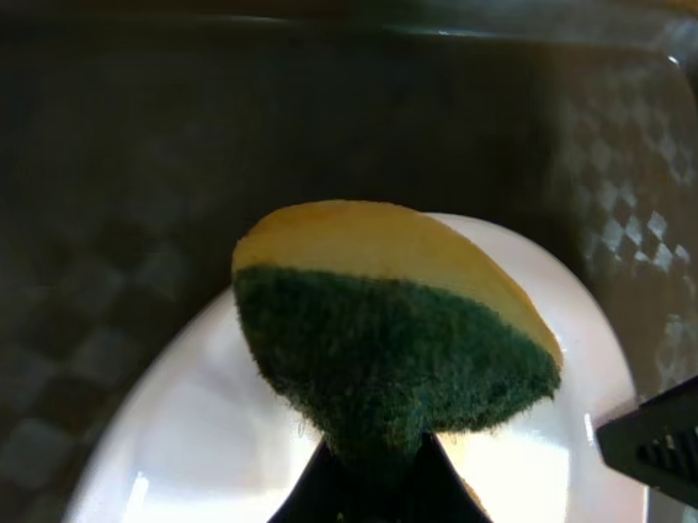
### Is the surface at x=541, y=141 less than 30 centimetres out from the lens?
yes

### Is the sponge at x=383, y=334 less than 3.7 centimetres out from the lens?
no

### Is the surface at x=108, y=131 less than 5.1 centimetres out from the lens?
no

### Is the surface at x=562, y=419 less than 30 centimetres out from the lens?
yes

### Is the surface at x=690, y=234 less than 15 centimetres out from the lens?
no

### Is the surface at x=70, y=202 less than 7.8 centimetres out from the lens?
no

